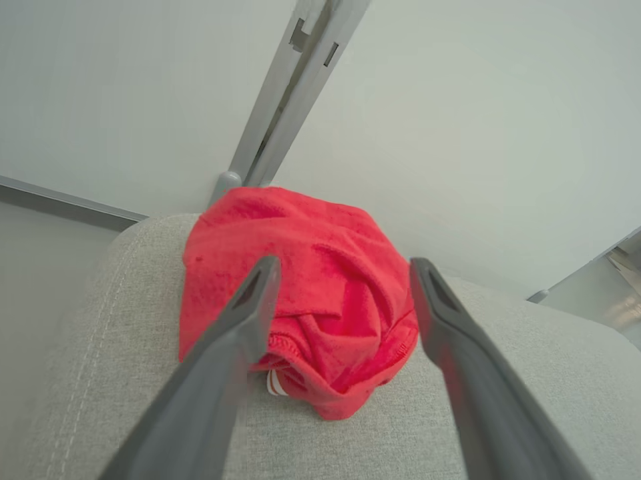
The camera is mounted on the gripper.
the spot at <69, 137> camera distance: 47.8 cm.
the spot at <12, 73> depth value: 42.4 cm.
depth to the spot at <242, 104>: 45.6 cm.
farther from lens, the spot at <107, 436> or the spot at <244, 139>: The spot at <244, 139>.
